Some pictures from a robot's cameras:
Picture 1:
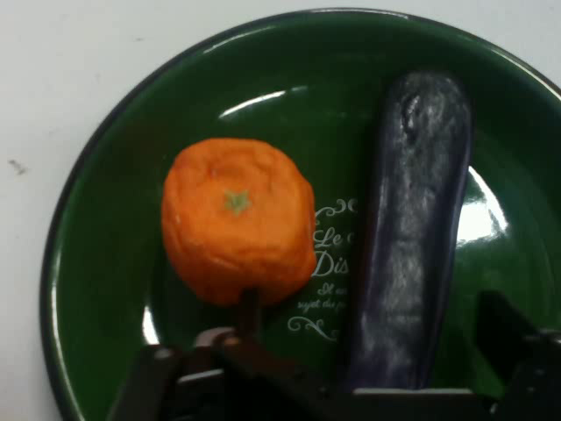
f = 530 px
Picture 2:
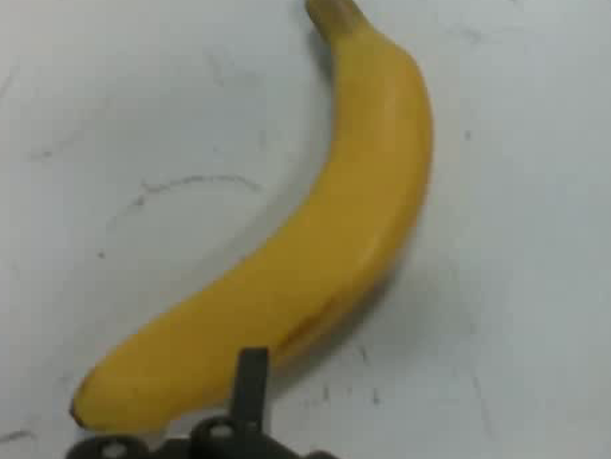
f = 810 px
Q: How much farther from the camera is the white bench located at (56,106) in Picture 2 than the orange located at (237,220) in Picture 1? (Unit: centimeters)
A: 16.4
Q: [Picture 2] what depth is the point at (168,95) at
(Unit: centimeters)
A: 34.4
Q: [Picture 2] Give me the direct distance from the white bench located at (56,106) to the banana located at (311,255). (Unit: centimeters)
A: 14.2
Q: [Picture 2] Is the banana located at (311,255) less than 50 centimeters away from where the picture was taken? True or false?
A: True
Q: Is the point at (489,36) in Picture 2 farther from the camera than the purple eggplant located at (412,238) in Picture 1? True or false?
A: True
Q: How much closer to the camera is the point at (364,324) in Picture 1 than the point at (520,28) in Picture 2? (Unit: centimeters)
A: 14.4
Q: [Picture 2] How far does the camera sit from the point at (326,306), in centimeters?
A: 28.0
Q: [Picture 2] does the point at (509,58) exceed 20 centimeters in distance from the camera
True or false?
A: True
